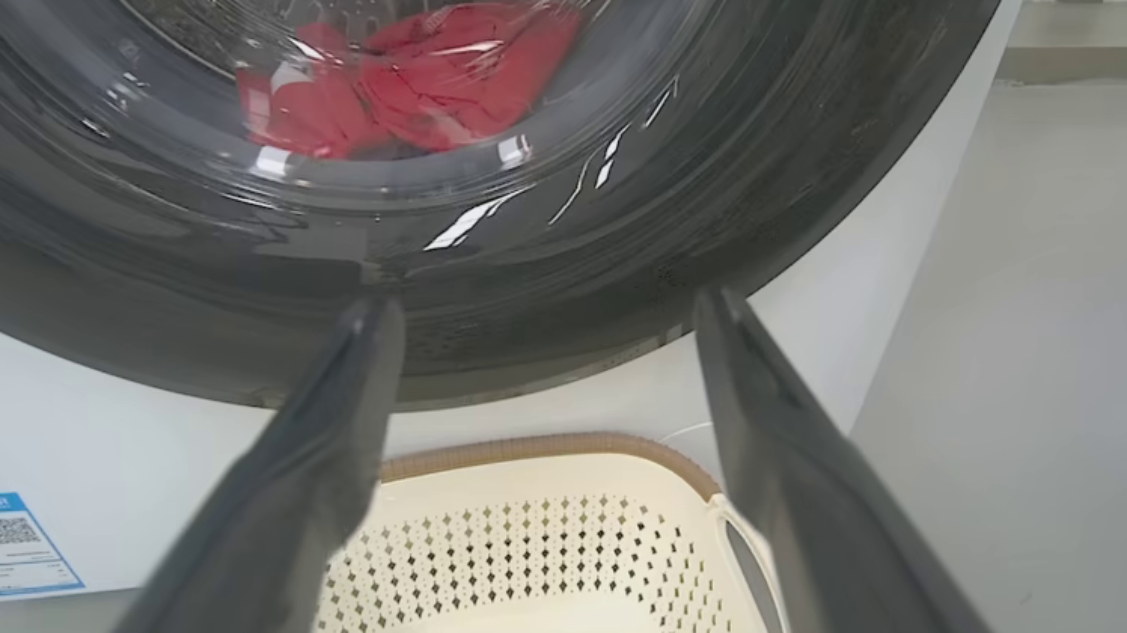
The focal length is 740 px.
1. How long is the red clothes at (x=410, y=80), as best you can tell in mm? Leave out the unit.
158
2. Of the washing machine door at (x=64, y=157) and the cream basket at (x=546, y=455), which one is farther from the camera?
cream basket
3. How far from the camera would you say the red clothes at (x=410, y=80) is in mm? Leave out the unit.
378
